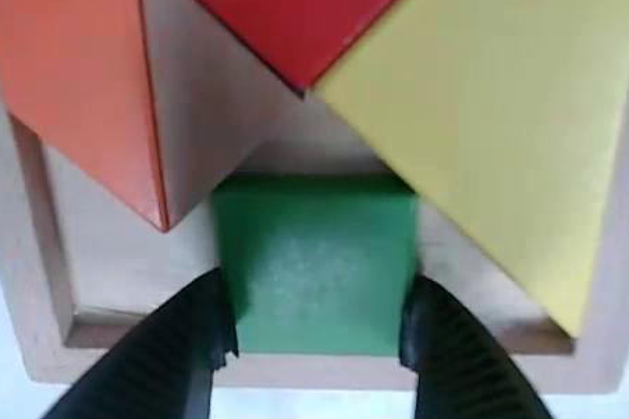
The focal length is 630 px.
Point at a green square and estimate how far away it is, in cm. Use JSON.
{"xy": [317, 248], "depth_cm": 12.1}
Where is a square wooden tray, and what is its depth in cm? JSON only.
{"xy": [85, 267], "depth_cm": 13.2}
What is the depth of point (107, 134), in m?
0.109
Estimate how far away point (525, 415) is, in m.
0.086
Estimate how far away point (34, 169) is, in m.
0.121
